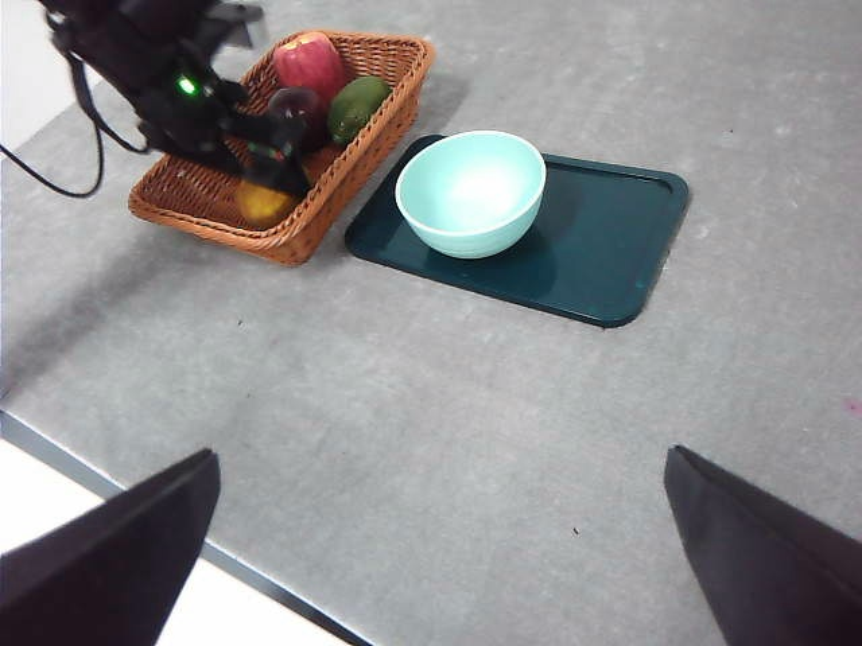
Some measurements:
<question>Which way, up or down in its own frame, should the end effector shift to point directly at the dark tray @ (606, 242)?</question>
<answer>down</answer>
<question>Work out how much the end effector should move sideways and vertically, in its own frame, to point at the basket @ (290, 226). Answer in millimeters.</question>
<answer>121 millimeters to the left, 33 millimeters down</answer>
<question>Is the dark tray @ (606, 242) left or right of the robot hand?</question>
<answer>right</answer>
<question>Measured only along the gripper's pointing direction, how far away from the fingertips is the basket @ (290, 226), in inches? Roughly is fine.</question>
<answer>~15 inches</answer>
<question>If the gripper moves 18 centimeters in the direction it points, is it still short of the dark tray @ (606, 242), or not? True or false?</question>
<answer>true</answer>
